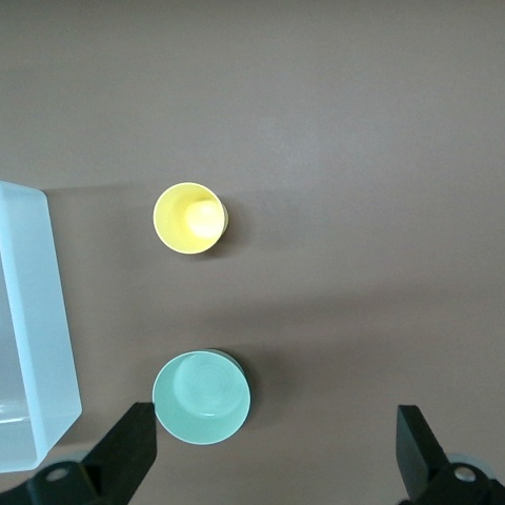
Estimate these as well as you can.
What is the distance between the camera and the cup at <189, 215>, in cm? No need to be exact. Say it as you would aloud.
fifty-two centimetres
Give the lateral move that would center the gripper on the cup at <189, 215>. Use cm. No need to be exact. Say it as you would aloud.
left: fourteen centimetres
